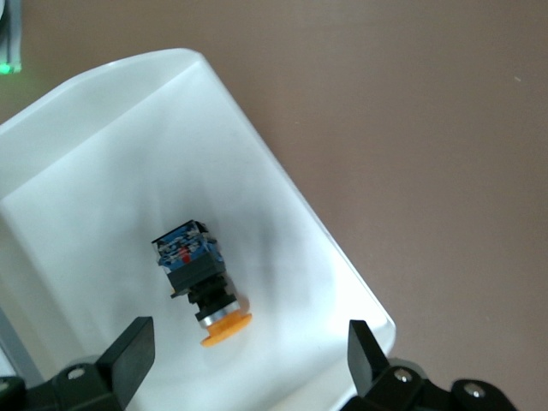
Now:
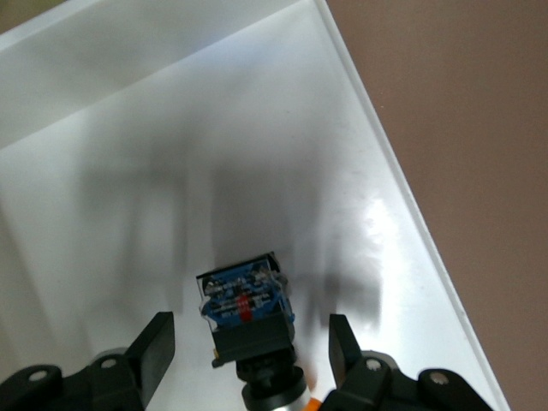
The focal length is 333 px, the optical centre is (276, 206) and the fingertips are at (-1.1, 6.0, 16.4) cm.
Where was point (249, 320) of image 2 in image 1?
[188, 261]
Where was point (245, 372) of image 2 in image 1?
[192, 296]
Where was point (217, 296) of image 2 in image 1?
[166, 251]
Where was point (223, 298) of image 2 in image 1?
[170, 251]
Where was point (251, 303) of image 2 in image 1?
[188, 250]
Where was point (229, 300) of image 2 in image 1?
[174, 252]
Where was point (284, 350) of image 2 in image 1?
[214, 276]
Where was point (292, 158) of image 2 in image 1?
[205, 161]
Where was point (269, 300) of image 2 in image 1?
[198, 246]
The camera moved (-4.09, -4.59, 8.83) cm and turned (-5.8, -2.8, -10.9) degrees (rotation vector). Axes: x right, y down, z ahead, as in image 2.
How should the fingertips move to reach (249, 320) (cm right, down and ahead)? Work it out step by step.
Match in image 1: (188, 261)
Lens distortion: small
Without the rotation = (188, 261) rotated by (5.8, 2.8, 10.9) degrees = (200, 211)
Shift in y = 211 - 320 = -109 px
Pixels from centre = 211 - 206 = 5 px
Depth = (focal length · move down - pixels from centre · move ahead) / shift = (333 · (-4.59) - 5 · 8.83) / (-109) = (-1528.47 - 44.15) / (-109) = -1572.62 / (-109) = 14.4 cm
Right of the camera = (x - centre x) · depth / focal length = (249 - 276) · 14.4 / 333 = -1.2 cm
Down from the camera = (y - centre y) · depth / focal length = (320 - 206) · 14.4 / 333 = 4.9 cm
Offset = (right, down, depth) - fingertips = (-1.2, 4.9, 14.4) - (-1.1, 6.0, 16.4) = (-0.1, -1.1, -2.0) cm
Is that point where the fingertips would close? maybe
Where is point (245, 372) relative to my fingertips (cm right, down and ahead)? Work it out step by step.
Match in image 1: (192, 296)
Lens distortion: small
Without the rotation = (192, 296) rotated by (5.8, 2.8, 10.9) degrees = (199, 245)
Shift in y = 245 - 372 = -127 px
Pixels from centre = 245 - 206 = 39 px
Depth = (focal length · move down - pixels from centre · move ahead) / shift = (333 · (-4.59) - 39 · 8.83) / (-127) = (-1528.47 - 344.37) / (-127) = -1872.84 / (-127) = 14.7 cm
Right of the camera = (x - centre x) · depth / focal length = (245 - 276) · 14.7 / 333 = -1.4 cm
Down from the camera = (y - centre y) · depth / focal length = (372 - 206) · 14.7 / 333 = 7.3 cm
Offset = (right, down, depth) - fingertips = (-1.4, 7.3, 14.7) - (-1.1, 6.0, 16.4) = (-0.3, 1.3, -1.7) cm
Is that point where the fingertips would close? maybe
